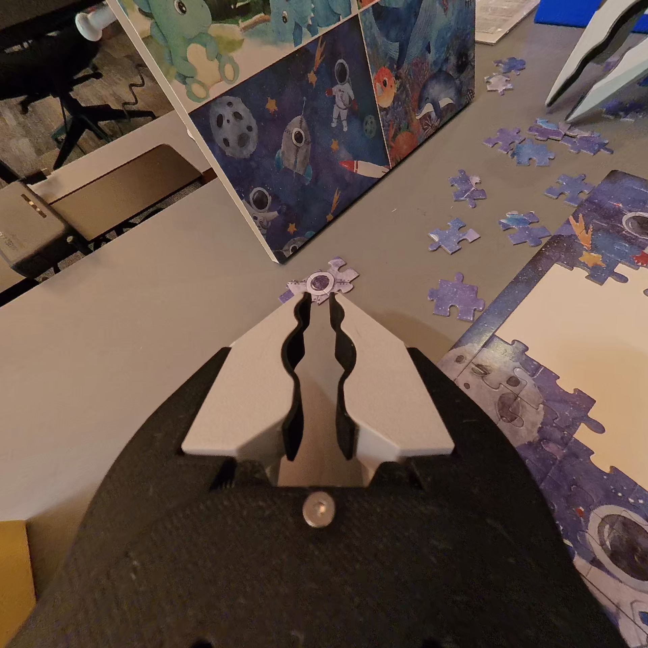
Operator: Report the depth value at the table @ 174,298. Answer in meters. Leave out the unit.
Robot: 0.228
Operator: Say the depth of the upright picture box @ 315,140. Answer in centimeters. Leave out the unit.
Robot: 20.8
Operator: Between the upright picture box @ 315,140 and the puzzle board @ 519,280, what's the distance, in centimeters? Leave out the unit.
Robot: 18.6
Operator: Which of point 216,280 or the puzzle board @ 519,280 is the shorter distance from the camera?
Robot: puzzle board @ 519,280
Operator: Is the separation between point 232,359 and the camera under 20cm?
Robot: yep
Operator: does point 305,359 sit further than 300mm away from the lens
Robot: nope
